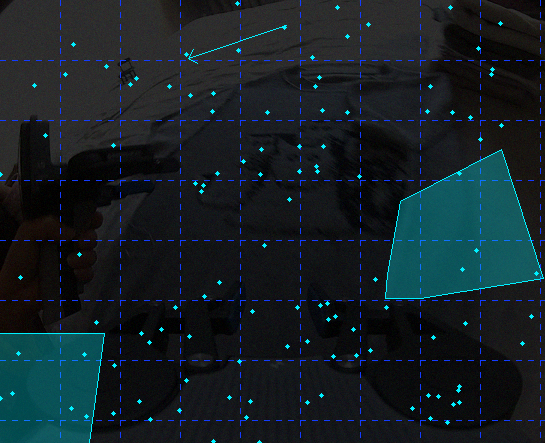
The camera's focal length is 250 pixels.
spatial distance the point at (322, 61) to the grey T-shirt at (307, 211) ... 34.6 centimetres
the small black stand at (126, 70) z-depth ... 83.8 centimetres
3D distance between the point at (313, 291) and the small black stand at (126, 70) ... 124.5 centimetres
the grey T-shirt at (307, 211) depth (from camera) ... 22.2 centimetres
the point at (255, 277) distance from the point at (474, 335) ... 18.0 centimetres
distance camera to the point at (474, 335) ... 12.6 centimetres
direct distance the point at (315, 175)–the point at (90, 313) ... 30.8 centimetres
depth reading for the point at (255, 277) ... 20.4 centimetres
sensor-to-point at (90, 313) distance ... 23.6 centimetres
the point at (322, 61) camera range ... 39.3 centimetres
